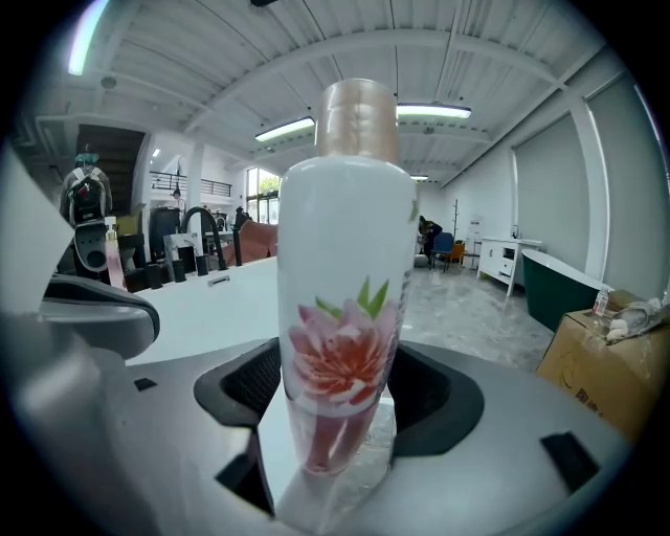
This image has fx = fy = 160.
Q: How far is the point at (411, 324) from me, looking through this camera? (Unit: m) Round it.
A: 1.3 metres.
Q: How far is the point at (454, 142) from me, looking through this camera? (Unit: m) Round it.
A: 2.5 metres.
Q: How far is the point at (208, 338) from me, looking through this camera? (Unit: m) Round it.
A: 0.6 metres.
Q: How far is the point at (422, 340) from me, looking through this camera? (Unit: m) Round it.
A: 1.0 metres.
